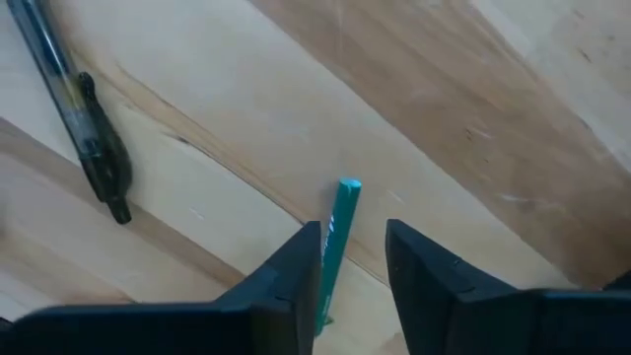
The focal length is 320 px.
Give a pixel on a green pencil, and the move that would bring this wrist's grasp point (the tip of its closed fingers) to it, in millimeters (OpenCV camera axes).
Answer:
[339, 222], offset (-4, -1, 18)

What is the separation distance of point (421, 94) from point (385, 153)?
0.025 metres

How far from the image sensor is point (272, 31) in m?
0.111

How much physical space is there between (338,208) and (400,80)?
53mm

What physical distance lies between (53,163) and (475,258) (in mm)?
186

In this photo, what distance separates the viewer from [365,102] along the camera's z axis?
4.66 inches

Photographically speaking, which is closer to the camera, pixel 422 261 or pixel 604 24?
pixel 422 261

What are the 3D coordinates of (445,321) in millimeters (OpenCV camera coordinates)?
(24, 28, 62)

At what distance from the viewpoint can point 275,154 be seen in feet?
0.418

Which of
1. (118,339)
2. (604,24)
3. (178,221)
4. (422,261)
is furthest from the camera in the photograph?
(178,221)

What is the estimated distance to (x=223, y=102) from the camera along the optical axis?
4.74 inches

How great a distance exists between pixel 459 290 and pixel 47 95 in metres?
0.153

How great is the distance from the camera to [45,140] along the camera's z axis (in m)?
0.129

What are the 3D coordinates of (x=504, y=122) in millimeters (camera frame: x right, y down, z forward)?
(68, -21, 119)

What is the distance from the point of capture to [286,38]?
0.111 metres

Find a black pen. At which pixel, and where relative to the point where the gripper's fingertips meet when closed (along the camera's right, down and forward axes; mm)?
(94, 148), offset (-92, -29, 3)

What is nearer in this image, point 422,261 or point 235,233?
point 422,261

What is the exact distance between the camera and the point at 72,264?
15.3cm

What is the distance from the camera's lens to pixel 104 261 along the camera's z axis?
0.151m
